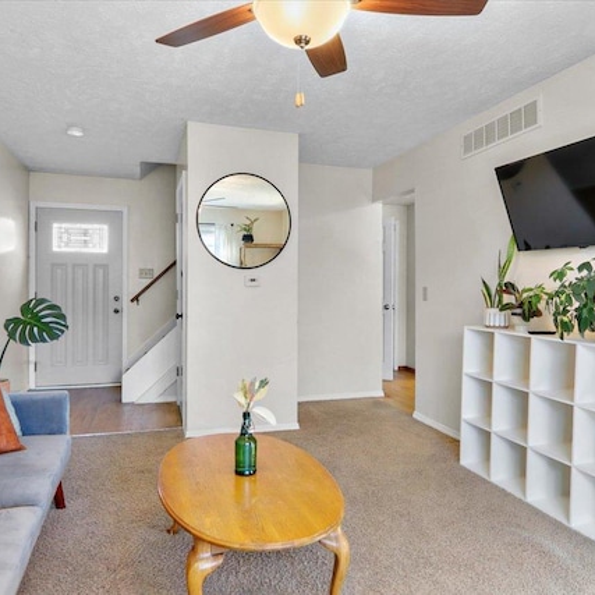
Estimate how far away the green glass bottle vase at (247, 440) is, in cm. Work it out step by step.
Edges: (245, 410), (245, 476)
Real size ~ 26.0 cm
Size in pixels = 476 - 410 = 66 px
Focal length ~ 470 px
Distance from the camera = focal length * real size / size in pixels = 470 * 26.0 / 66 = 185.2 cm
